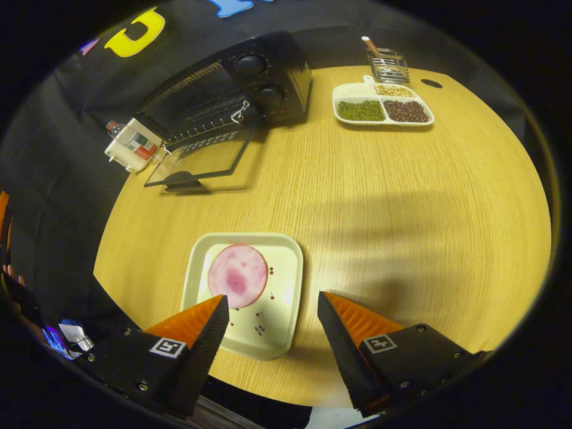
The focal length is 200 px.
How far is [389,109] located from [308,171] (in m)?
0.177

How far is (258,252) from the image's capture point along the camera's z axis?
197 millimetres

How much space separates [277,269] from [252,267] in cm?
2.8

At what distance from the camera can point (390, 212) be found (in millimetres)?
173

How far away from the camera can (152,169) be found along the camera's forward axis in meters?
0.444

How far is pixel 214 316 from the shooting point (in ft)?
0.330

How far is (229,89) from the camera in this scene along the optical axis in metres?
0.319

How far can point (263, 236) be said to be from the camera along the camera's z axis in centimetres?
19.5

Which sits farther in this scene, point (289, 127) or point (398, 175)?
point (289, 127)

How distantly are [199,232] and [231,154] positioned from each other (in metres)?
0.133

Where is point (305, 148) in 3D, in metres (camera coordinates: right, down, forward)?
(0.029, -0.106, 0.253)

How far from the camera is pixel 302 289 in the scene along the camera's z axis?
170 mm

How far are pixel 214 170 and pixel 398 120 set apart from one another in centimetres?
26.7

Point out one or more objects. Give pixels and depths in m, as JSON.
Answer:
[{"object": "plate", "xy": [283, 297], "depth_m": 0.167}]

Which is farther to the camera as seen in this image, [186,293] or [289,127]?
[289,127]

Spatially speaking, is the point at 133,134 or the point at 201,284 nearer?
the point at 201,284

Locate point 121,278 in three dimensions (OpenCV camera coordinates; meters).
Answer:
(-0.363, 0.163, 0.282)

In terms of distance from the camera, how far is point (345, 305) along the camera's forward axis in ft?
0.380
